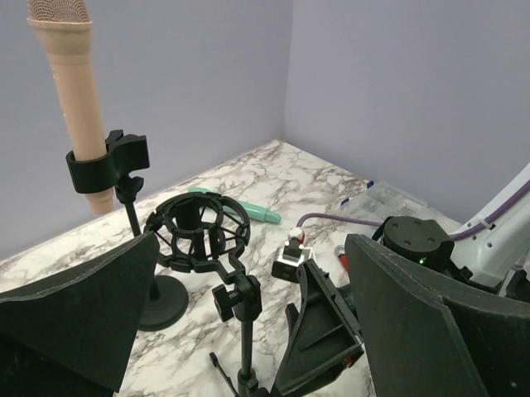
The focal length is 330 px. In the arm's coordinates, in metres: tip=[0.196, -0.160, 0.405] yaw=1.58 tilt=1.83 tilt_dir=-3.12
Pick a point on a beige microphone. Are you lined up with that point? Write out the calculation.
Beige microphone: at (61, 24)
Where the gripper would land, going straight down: below the image
Error right in the image ~ -0.172 m
Error up in the image ~ 0.202 m
Image right, in the arm's axes = (cos(yaw), sin(yaw)) = (cos(1.58), sin(1.58)) = (-0.009, 1.000)
Image up, in the arm's axes = (-sin(yaw), cos(yaw)) = (-1.000, -0.009)
Move = error right * image right + error up * image up = -0.172 * (-0.009, 1.000) + 0.202 * (-1.000, -0.009) = (-0.200, -0.174) m
Target = tip + move = (0.196, -0.160) + (-0.200, -0.174) = (-0.004, -0.334) m
Distance to move = sqrt((-0.200)**2 + (-0.174)**2) = 0.265 m
Lined up (within 0.02 m)? 0.265 >= 0.02, so no
